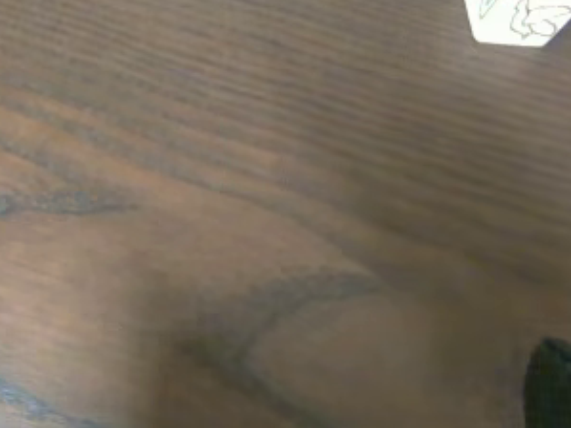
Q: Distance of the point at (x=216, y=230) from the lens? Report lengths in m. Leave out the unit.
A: 0.196
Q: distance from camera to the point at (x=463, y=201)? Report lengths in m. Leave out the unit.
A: 0.219
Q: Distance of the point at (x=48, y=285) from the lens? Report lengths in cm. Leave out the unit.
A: 17.8
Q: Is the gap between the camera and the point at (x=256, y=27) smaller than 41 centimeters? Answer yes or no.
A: Yes
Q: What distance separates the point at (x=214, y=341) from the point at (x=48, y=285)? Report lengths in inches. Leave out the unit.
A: 2.0
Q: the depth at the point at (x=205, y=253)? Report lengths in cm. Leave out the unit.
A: 19.2
